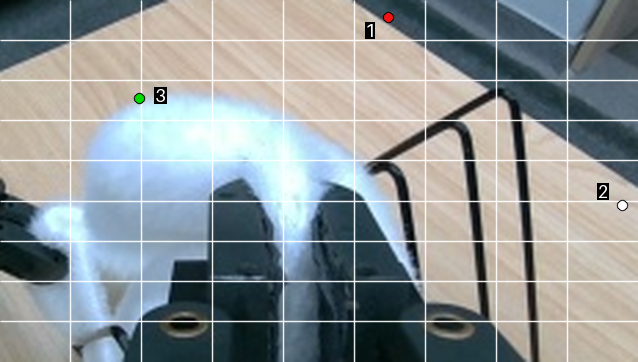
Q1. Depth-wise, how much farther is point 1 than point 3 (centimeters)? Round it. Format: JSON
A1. {"estimate_cm": 111}

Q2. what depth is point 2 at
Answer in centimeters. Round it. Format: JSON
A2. {"estimate_cm": 43}

